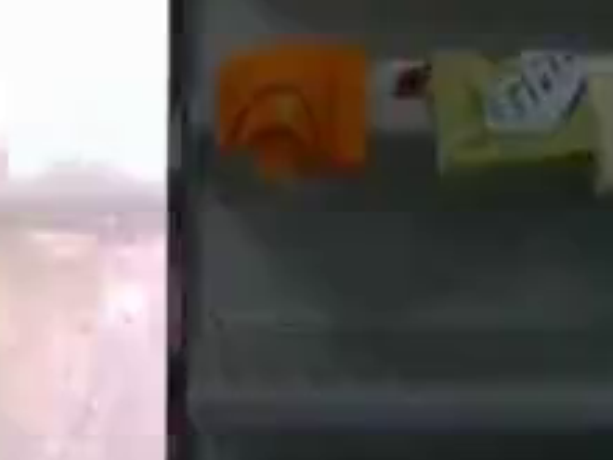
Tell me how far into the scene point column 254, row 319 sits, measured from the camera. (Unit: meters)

1.52m.

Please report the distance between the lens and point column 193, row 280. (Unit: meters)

1.50m.

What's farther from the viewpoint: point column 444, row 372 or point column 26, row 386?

Point column 26, row 386.

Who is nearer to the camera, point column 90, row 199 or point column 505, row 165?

Point column 505, row 165.

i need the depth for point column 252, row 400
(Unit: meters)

1.13m.

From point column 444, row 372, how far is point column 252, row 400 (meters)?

0.30m.

